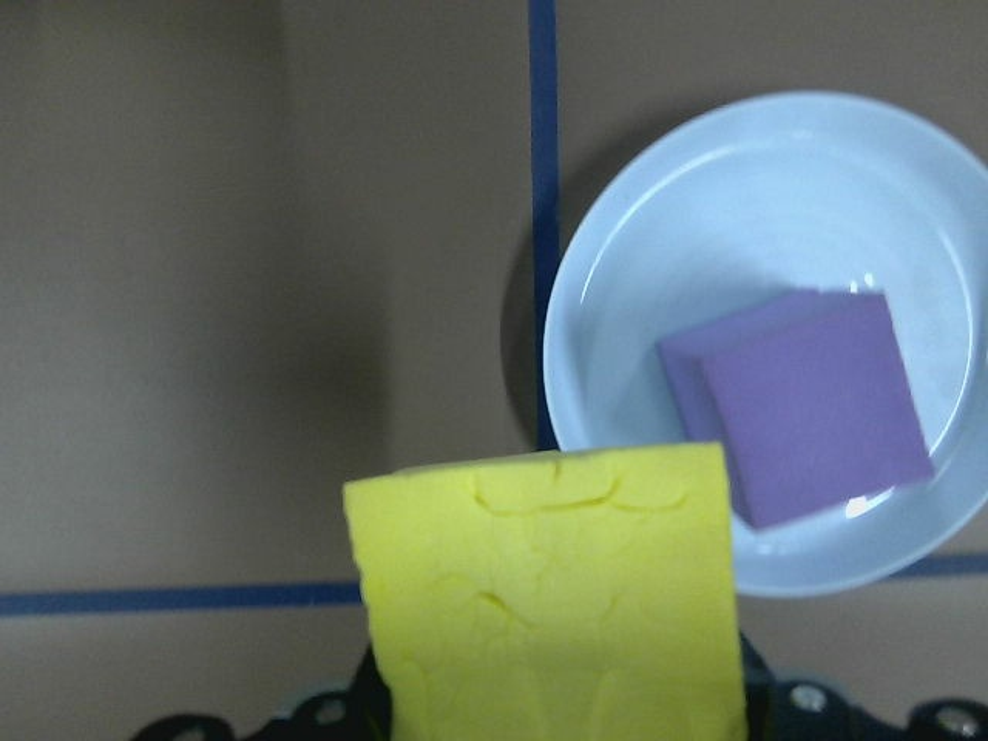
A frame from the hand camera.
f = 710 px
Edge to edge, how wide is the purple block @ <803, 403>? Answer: 7.4 cm
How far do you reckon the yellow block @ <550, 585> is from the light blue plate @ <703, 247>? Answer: 18.9 cm
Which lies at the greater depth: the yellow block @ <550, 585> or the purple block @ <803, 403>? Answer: the purple block
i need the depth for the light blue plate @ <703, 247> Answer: 26.7 cm
